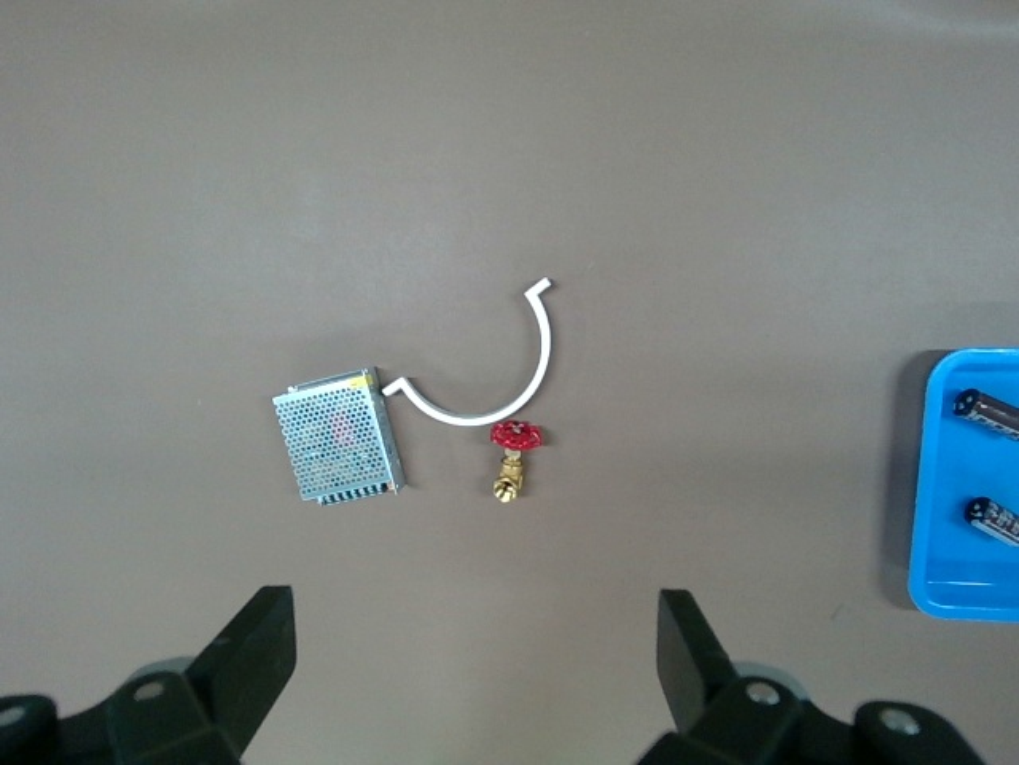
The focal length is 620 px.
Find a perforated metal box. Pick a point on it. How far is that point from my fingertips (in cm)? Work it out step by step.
Where the fingertips would meet: pixel (475, 623), depth: about 16.4 cm
Perforated metal box: pixel (335, 421), depth: about 61.1 cm
Ahead = object depth - fingertip depth = 61.1 - 16.4 = 44.7 cm
Right of the fingertips: about -16.7 cm
Down from the fingertips: about -3.1 cm
Distance = sqrt(ahead^2 + right^2 + down^2) = sqrt(44.7^2 + (-16.7)^2 + (-3.1)^2) = 47.8 cm
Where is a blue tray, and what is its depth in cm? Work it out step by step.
Pixel: (964, 572)
Edge pixels: (964, 349), (964, 617)
Apparent span = 617 - 349 = 268 px
True span: about 25.9 cm
Distance = focal length * true span / apparent span = 620 * 25.9 / 268 = 59.9 cm
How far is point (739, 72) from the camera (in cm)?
57.3
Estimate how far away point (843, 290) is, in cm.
59.3
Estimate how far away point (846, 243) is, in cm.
58.7
